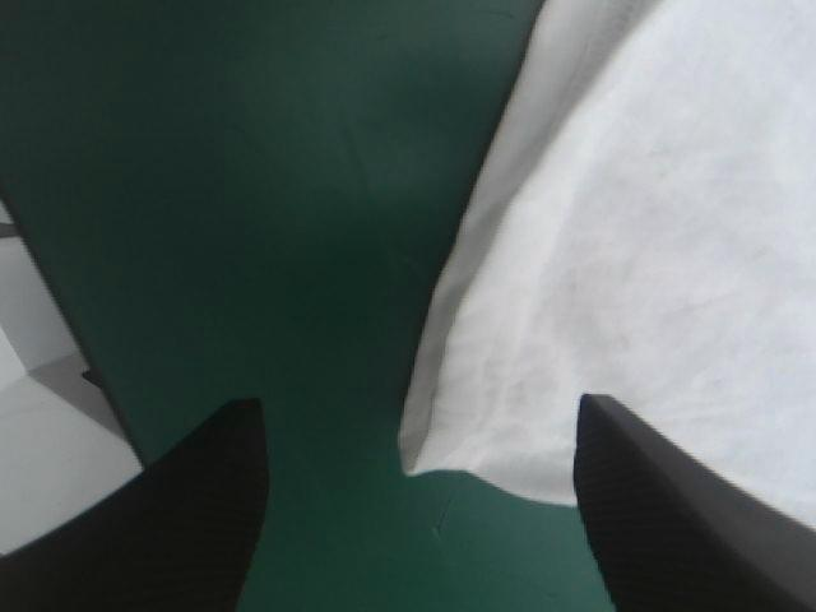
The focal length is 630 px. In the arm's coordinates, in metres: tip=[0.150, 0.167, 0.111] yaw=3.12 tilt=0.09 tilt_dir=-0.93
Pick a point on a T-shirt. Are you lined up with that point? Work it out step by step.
T-shirt: pixel (639, 255)
Where the gripper would land: (420, 368)
Gap right in the image ≈ 0.048 m
Gap up in the image ≈ 0.031 m
Image right, in the arm's axes = (cos(yaw), sin(yaw)) = (cos(3.12), sin(3.12)) = (-1.000, 0.022)
Image up, in the arm's axes = (-sin(yaw), cos(yaw)) = (-0.022, -1.000)
Move = gap right × image right + gap up × image up = 0.048 × (-1.000, 0.022) + 0.031 × (-0.022, -1.000) = (-0.049, -0.030) m
Goal = tip + move = (0.150, 0.167) + (-0.049, -0.030) = (0.101, 0.137) m
Length of the move = √((-0.049)² + (-0.030)²) = 0.057 m
Lined up (within 0.02 m)? 0.057 ≥ 0.02, so no
